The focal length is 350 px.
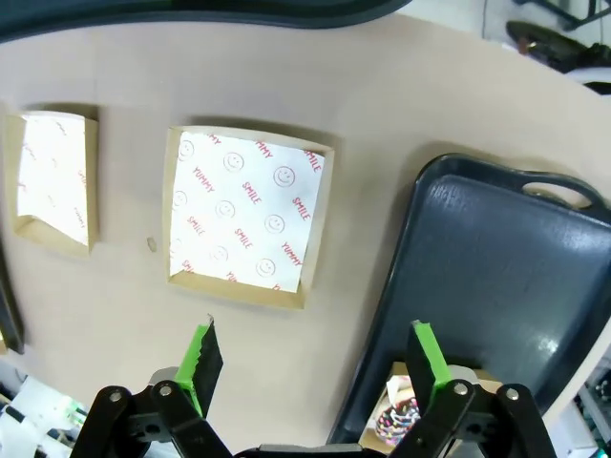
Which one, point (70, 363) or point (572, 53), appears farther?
point (572, 53)

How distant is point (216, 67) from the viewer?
0.25 metres

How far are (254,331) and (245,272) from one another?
7.1cm

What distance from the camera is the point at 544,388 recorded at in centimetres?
35.2

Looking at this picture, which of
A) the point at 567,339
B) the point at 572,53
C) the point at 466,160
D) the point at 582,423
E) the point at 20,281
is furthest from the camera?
the point at 582,423

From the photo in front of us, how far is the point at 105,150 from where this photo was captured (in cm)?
28.5

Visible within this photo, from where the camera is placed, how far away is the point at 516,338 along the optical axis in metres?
0.33

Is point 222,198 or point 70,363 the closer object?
point 222,198

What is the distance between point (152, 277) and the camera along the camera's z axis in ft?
1.10

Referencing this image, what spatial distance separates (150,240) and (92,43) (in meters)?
0.21

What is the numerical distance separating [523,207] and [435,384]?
0.25m

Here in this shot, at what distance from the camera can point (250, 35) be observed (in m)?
0.24

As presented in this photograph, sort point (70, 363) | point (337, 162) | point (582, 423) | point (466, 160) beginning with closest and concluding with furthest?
1. point (466, 160)
2. point (337, 162)
3. point (70, 363)
4. point (582, 423)

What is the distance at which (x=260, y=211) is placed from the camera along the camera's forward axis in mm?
296

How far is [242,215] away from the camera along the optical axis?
299 mm

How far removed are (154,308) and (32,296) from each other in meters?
0.22

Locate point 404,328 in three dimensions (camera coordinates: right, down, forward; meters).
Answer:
(0.094, 0.091, 0.328)

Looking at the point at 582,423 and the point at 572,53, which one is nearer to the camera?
the point at 572,53

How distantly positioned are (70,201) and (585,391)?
2260mm

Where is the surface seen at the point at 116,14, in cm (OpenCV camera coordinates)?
(-17.2, -19.8, 22.9)

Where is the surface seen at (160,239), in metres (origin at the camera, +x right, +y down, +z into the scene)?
(-0.145, 0.003, 0.316)

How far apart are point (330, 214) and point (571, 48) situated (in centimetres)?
115.7

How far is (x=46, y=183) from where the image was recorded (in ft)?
0.99
